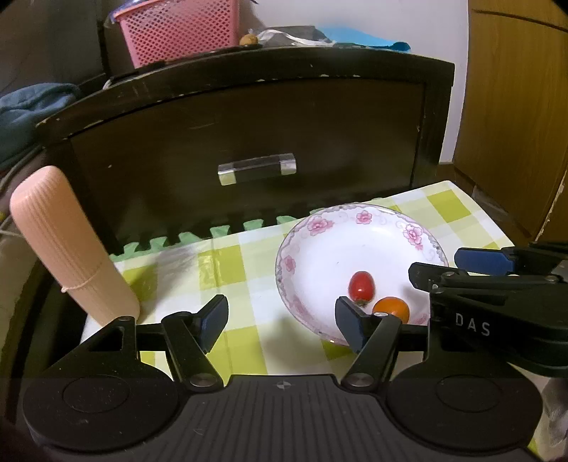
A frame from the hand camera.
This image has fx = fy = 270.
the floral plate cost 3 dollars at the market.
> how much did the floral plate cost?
it cost 3 dollars.
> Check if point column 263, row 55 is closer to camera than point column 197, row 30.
yes
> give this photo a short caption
gripper facing a plate on a checked cloth
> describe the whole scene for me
black gripper parts fill the front of the view, facing a surface covered with a yellow and white checked cloth. a white plate with a pink floral rim sits on it, holding two small round items. behind it is a dark wooden panel with a handle, with a pink basket and other bits on top.
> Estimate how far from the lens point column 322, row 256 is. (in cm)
30.0
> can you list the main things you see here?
there's a plate with a red and an orange round item on it, a checked cloth, a dark wooden panel with a metal handle, a pink basket, some blue fabric, a peach-coloured cylinder and black gripper parts.
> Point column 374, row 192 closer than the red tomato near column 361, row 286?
no
